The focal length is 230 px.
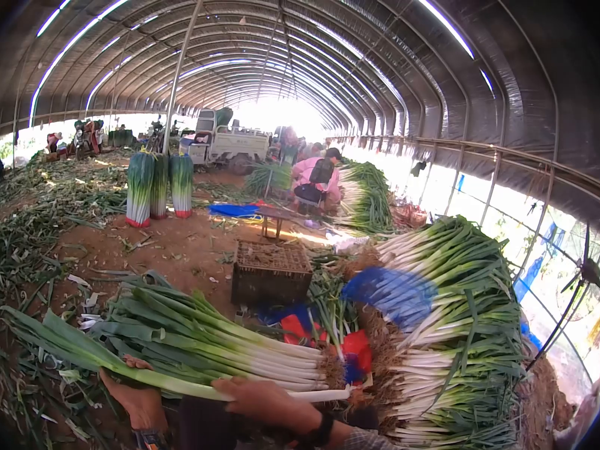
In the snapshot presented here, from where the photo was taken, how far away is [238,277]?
1276mm

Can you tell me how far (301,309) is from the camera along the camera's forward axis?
1360mm

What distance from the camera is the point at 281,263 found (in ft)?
4.47

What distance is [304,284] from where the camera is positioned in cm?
139.7

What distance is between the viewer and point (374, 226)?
10.595ft

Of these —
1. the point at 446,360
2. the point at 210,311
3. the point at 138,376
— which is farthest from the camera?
the point at 446,360

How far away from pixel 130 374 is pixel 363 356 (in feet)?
3.40

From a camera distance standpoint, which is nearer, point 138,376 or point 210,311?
point 138,376

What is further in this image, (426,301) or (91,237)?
(91,237)

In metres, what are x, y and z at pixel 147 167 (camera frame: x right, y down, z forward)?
(-1.224, -0.488, 1.535)

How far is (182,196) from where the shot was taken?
6.760 feet

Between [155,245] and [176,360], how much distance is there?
4.499 feet

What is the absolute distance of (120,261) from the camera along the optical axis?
124.0 centimetres

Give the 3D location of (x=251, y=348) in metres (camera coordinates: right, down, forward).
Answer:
(-0.150, 0.386, 0.637)

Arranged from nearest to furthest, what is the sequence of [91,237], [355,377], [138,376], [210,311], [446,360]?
[138,376]
[210,311]
[446,360]
[355,377]
[91,237]

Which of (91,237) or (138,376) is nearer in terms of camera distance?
(138,376)

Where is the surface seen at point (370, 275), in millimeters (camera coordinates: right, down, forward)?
(390, 276, 1211)

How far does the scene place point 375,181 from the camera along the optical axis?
11.120ft

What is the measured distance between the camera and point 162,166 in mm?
1797

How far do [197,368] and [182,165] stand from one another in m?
1.93

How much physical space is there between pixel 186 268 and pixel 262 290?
587 mm

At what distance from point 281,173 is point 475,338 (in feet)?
9.29

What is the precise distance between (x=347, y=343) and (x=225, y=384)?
3.382 ft
